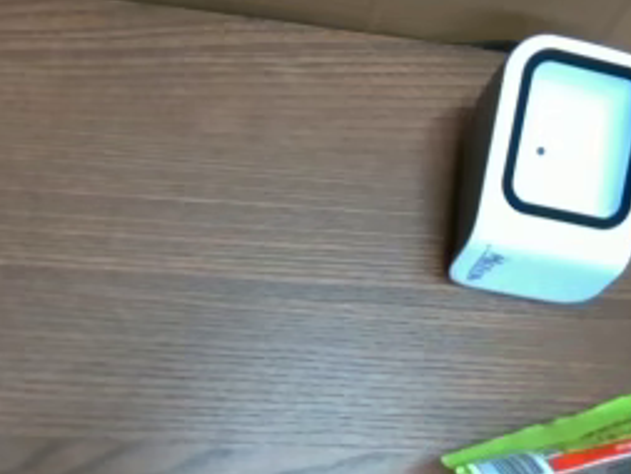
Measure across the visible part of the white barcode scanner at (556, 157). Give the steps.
Real size ≈ 13.9 cm
Edges: (531, 298), (578, 40)
Size in pixels = √((578 - 531)² + (298 - 40)²) = 262 px
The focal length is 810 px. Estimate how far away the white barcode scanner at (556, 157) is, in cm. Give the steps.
Depth = focal length × real size / size in pixels = 810 × 13.9 / 262 = 43.0 cm
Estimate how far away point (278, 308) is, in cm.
44.1
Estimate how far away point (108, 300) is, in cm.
42.3
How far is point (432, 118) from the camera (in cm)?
49.0
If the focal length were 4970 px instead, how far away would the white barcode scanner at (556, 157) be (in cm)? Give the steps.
Depth = focal length × real size / size in pixels = 4970 × 13.9 / 262 = 263.7 cm
